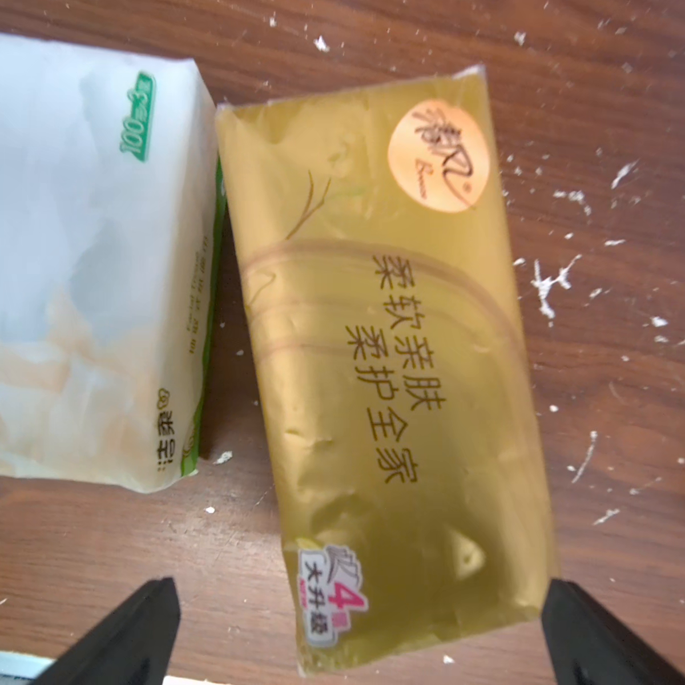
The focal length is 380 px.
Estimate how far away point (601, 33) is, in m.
0.191
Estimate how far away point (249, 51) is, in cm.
17.7
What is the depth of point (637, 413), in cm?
19.1
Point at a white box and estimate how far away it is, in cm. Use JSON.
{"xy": [46, 267], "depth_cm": 11.5}
